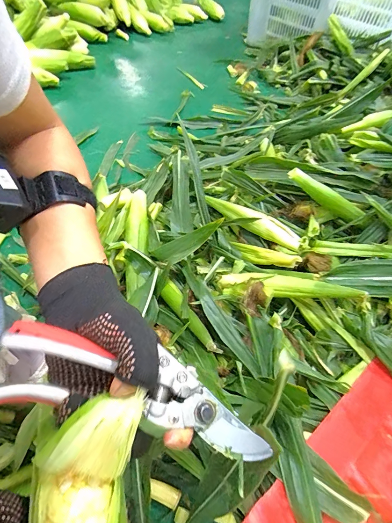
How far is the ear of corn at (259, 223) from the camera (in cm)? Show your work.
Opposite edges: (206, 200), (300, 242)
Physical span: about 17.4 cm
Span in the image = sqrt((300 - 206)^2 + (242 - 200)^2) = 103 px
Focal length: about 290 px
Depth = focal length * physical span / span in the image = 290 * 17.4 / 103 = 49.0 cm
